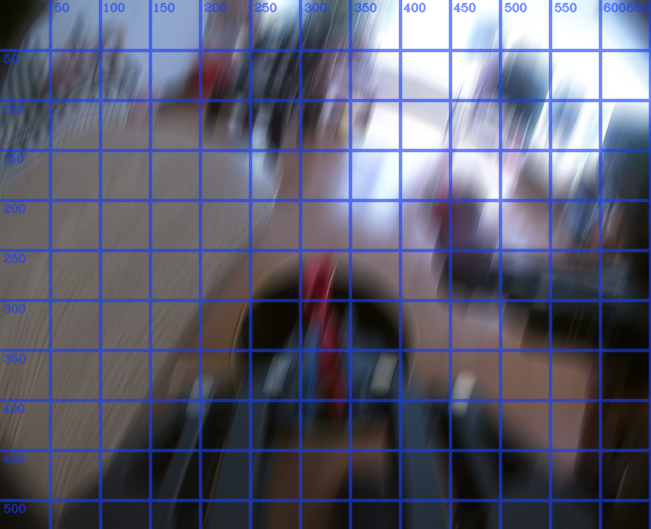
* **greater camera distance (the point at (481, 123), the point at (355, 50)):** the point at (481, 123)
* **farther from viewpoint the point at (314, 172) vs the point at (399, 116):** the point at (399, 116)
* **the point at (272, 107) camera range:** 33.4 inches
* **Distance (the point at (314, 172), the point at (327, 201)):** 7.9 inches
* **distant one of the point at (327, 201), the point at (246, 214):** the point at (327, 201)
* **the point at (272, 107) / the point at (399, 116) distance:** 57.3 inches
